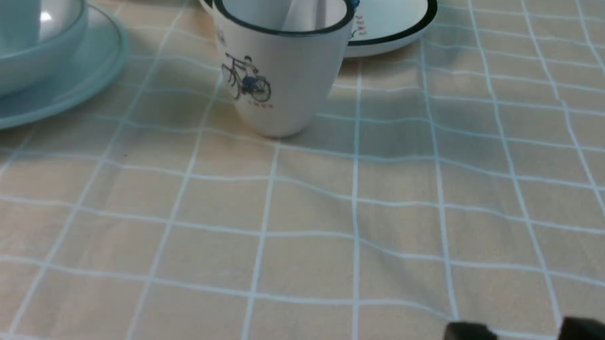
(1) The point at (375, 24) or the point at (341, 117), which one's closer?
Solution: Looks like the point at (341, 117).
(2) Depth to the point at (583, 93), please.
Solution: Approximately 0.455 metres.
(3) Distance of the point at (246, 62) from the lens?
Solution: 0.330 metres, roughly.
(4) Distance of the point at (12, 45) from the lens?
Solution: 0.351 metres from the camera.
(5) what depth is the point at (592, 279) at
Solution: Maybe 0.308 metres.
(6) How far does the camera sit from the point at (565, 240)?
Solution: 0.328 metres, roughly.
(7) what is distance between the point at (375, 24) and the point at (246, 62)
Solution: 0.197 metres or so.
